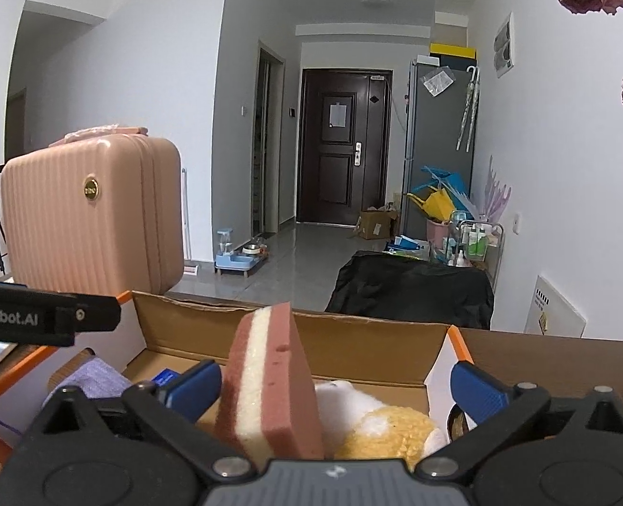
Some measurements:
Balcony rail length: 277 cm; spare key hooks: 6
What's the z-distance of the spot at pixel [173, 40] from the camera?
2.37m
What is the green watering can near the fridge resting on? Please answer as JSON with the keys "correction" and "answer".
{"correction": "The watering can is yellow, not green.", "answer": "It sits on a pile of household items beside the fridge."}
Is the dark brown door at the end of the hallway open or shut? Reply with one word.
Shut
Which is nearest the camera out of the spot at pixel [430, 497] and the purple cloth seen at [94, 379]?
The spot at pixel [430, 497]
closer to camera: the spot at pixel [447, 177] or the spot at pixel [175, 339]?
The spot at pixel [175, 339]
How far apart, point to point, are the purple cloth seen at [94, 379] and the spot at pixel [173, 40]?
2.99m
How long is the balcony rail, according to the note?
277 cm
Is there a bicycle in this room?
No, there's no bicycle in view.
